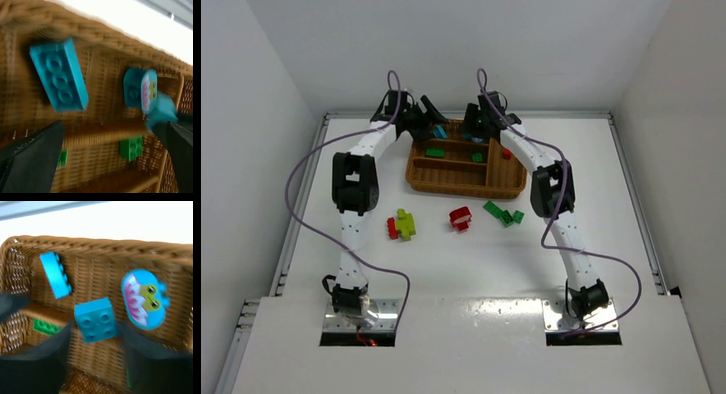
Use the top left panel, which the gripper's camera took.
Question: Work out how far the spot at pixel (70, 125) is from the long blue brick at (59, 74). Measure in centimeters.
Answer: about 6.4 cm

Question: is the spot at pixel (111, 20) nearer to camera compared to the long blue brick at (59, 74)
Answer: no

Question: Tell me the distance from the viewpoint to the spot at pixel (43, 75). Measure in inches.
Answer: about 6.9 in

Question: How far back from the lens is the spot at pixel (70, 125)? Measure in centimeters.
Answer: about 21.1 cm

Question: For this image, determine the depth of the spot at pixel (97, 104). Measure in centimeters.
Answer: about 24.6 cm

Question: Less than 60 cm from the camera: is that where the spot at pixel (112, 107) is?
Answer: yes

